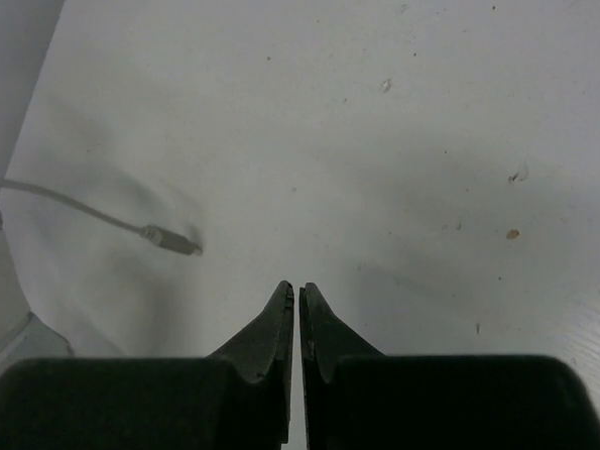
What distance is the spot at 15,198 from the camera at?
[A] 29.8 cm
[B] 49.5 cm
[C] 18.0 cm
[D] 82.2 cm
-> B
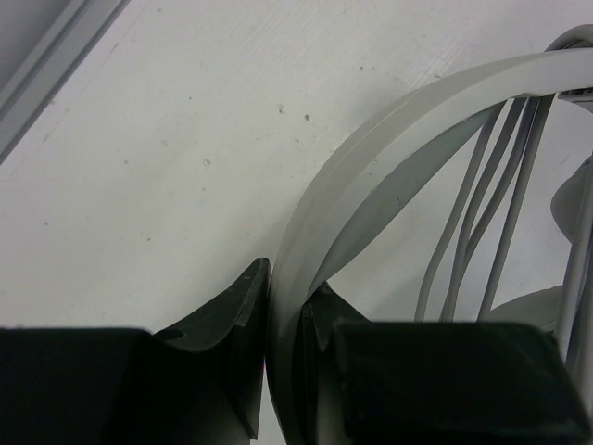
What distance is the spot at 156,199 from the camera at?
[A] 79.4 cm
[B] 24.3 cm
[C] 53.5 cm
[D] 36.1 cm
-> D
